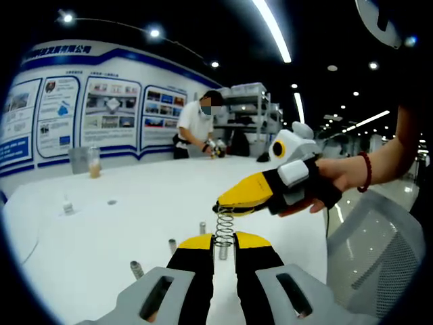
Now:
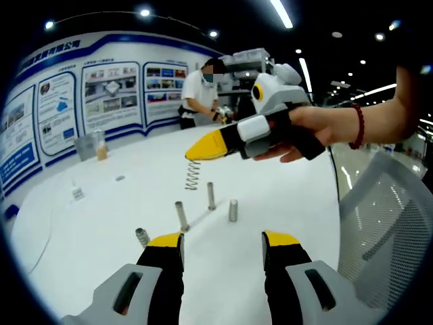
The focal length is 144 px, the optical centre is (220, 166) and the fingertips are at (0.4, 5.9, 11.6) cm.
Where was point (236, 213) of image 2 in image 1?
[226, 253]
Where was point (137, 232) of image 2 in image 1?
[131, 264]
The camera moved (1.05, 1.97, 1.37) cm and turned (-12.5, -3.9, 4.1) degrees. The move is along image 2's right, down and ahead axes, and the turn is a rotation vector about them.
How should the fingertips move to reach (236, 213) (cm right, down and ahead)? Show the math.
Same point in image 1: (226, 253)
Lens distortion: too large to triangulate
Depth ≈ 25.5 cm
Right of the camera ≈ 3.0 cm
Down from the camera ≈ 8.7 cm
From the fingertips = (right, down, depth) - fingertips = (3.0, 8.7, 25.5) - (0.4, 5.9, 11.6) = (2.6, 2.8, 13.9) cm
Between the fingers? no
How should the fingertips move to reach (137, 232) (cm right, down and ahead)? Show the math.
Same point in image 1: (131, 264)
Lens distortion: too large to triangulate
Depth ≈ 14.6 cm
Right of the camera ≈ -10.6 cm
Down from the camera ≈ 8.4 cm
From the fingertips = (right, down, depth) - fingertips = (-10.6, 8.4, 14.6) - (0.4, 5.9, 11.6) = (-11.0, 2.5, 3.0) cm
Between the fingers? no
